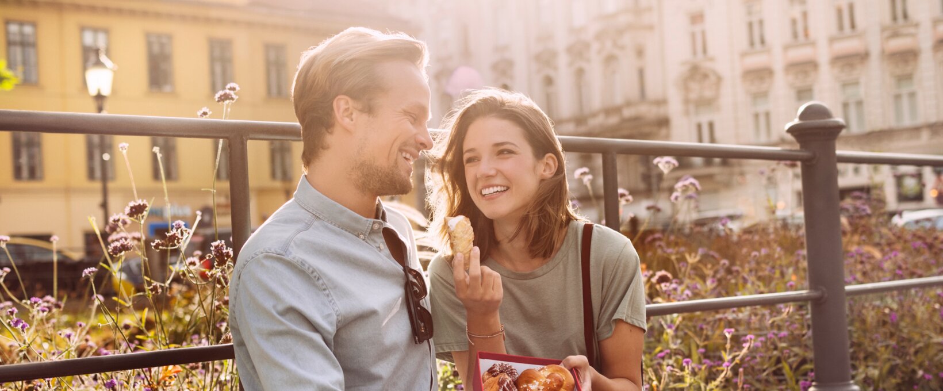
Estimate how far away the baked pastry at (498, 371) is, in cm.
192.5
